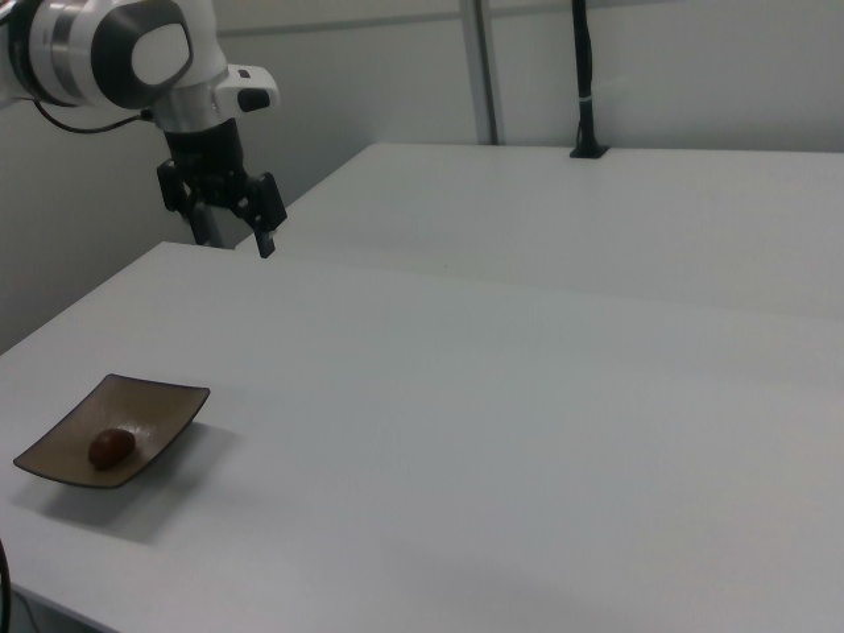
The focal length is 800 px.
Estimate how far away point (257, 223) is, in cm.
89.7
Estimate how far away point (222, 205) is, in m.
0.90
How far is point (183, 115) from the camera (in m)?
0.80
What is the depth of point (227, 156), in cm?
85.2
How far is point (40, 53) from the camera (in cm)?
69.5
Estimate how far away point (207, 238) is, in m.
0.97
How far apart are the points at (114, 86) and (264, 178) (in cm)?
20.8
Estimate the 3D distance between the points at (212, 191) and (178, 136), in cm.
7.2
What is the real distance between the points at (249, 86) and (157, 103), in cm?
9.3
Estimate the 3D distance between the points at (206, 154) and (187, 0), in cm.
15.6
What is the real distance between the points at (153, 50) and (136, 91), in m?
0.04
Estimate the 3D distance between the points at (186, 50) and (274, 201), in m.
0.20
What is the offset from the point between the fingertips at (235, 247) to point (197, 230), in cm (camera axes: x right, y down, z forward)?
-4.5, -2.0, -0.3
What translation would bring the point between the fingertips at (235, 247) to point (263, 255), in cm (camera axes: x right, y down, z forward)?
3.9, 1.2, -2.8
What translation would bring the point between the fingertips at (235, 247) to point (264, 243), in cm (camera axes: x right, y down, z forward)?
4.2, -0.1, -3.6
